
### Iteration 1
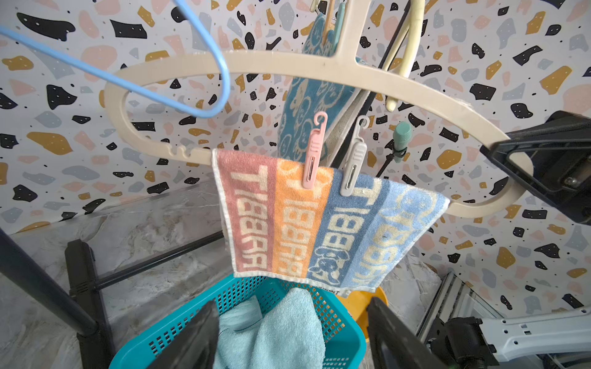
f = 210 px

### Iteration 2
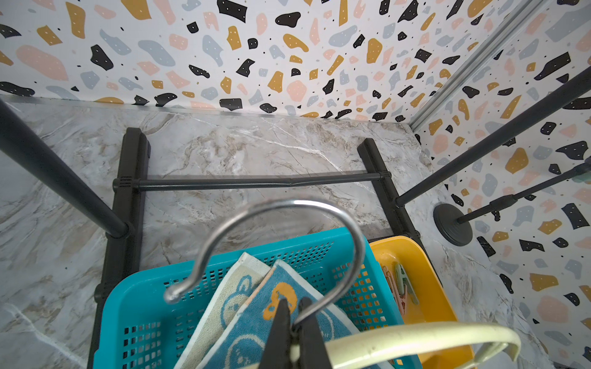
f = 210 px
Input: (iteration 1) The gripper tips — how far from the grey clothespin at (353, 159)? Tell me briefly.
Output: Close to 157 mm.
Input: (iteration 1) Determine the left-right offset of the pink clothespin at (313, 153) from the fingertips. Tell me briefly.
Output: It comes to 22 mm right.
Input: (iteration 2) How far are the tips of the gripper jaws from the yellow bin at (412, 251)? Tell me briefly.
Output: 421 mm in a straight line.
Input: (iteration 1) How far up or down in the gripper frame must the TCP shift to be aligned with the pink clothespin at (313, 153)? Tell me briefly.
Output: You need 24 mm up.
